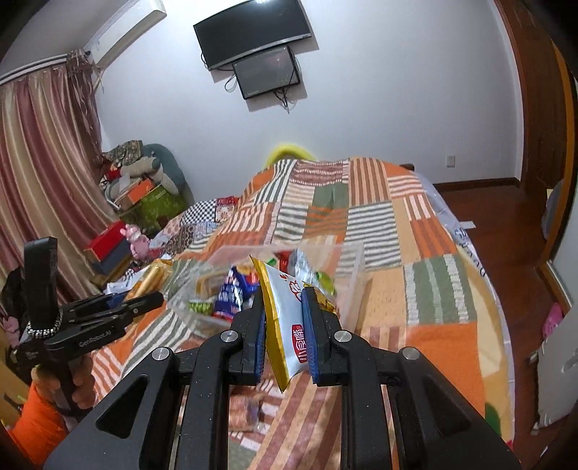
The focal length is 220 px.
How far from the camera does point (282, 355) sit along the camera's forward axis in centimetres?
8.3

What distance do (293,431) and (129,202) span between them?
5.555 feet

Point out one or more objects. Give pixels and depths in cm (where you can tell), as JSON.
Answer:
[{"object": "white-and-yellow snack bag", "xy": [285, 317], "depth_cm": 9.4}, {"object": "clear plastic bin", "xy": [352, 274]}]

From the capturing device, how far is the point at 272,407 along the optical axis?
19.3cm

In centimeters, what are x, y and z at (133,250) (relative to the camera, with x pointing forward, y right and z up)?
(100.2, -79.6, -5.6)

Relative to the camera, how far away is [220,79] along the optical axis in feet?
4.033

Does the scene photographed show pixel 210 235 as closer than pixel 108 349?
No

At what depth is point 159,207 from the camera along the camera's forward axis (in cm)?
152.0

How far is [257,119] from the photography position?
1.395 m

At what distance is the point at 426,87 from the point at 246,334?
5.688ft

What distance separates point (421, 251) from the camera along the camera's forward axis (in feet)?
1.073

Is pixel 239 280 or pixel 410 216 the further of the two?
pixel 410 216

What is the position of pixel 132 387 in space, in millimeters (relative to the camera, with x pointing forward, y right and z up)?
(45, -46, -45)

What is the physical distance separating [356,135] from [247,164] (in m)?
0.829

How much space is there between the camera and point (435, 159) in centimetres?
131.8

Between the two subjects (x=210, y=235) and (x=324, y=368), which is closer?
(x=324, y=368)

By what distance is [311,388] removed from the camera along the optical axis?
206 mm

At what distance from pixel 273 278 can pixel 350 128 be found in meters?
1.527
